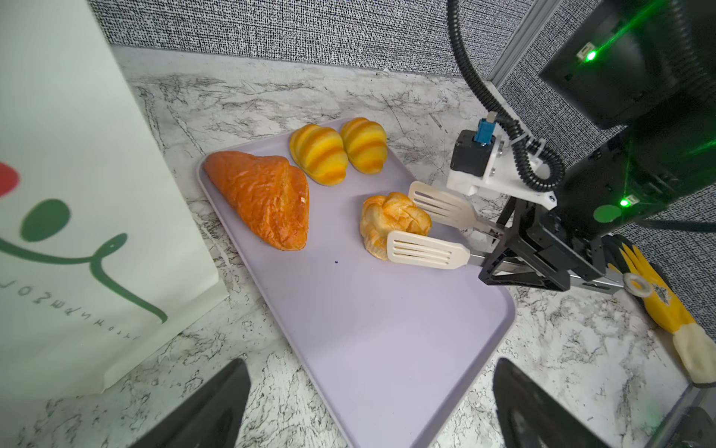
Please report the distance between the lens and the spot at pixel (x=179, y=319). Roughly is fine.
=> 21 cm.
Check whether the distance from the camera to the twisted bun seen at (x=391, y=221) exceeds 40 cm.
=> No.
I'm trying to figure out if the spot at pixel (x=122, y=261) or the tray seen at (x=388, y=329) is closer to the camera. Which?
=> The spot at pixel (x=122, y=261).
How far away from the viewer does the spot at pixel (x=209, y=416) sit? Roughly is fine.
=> 7 cm.
